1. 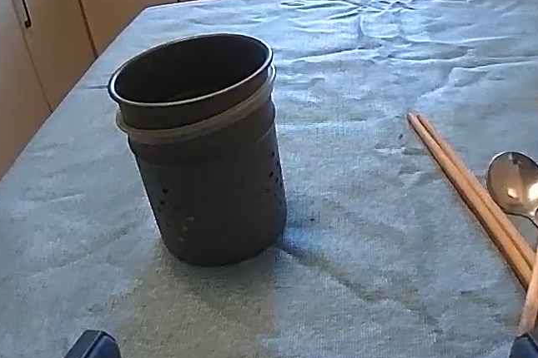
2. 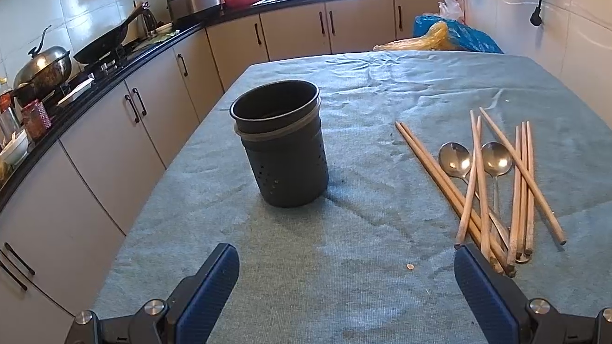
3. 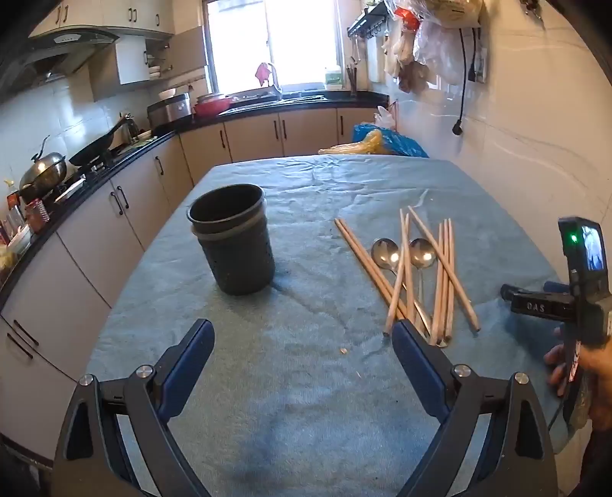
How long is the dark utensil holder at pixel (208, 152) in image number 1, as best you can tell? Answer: 125 mm
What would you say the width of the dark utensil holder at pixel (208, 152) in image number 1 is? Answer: 71 mm
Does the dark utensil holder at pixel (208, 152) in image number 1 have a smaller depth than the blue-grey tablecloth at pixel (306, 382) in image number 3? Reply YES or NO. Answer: NO
